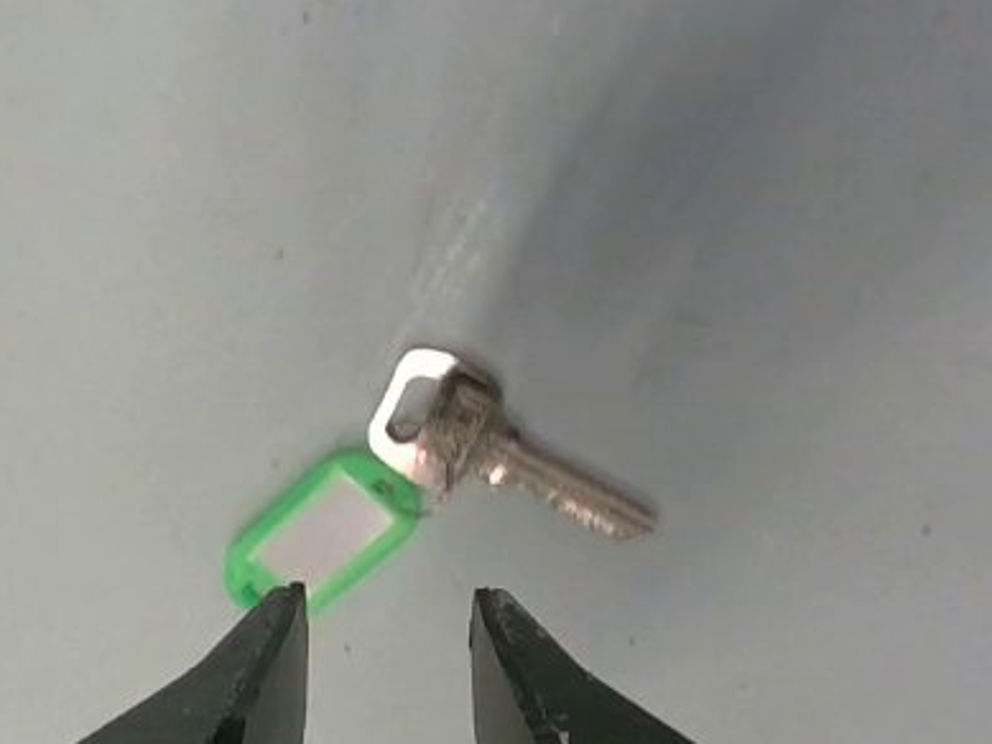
If the silver key at pixel (x=518, y=457) were pushed sideways until it fit snugly against the green key at pixel (x=322, y=528), which way would it travel in the photo, left or right?
Answer:
left
If I poke the left side of the green key at pixel (x=322, y=528), as seen in the image, does it move closer to the silver key at pixel (x=518, y=457)?
Answer:
yes
